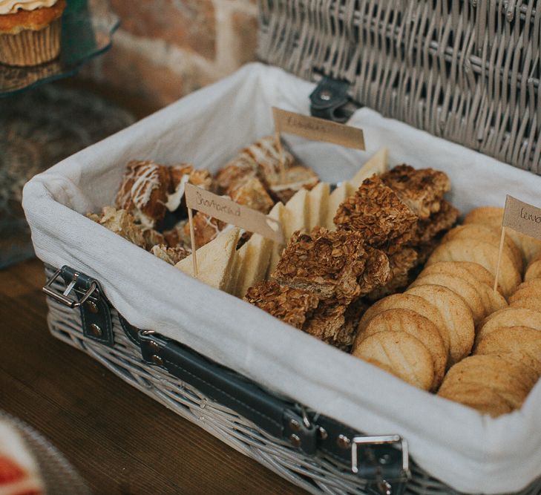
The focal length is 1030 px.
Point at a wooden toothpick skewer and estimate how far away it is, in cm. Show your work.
Location: (192, 243)
Edges: (189, 208), (196, 277)
Apparent size = sqrt((196 - 189)^2 + (277 - 208)^2) = 69 px
Physical size ≈ 5.3 cm
Depth = focal length * physical size / apparent size = 1030 * 5.3 / 69 = 79.1 cm
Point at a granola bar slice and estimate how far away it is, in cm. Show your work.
Location: (331, 264)
Edges: (280, 260), (389, 271)
Apparent size = sqrt((389 - 280)^2 + (271 - 260)^2) = 110 px
Physical size ≈ 8.0 cm
Depth = focal length * physical size / apparent size = 1030 * 8.0 / 110 = 74.9 cm
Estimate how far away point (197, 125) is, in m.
0.977
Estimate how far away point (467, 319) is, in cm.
75.8
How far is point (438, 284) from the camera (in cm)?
79.3
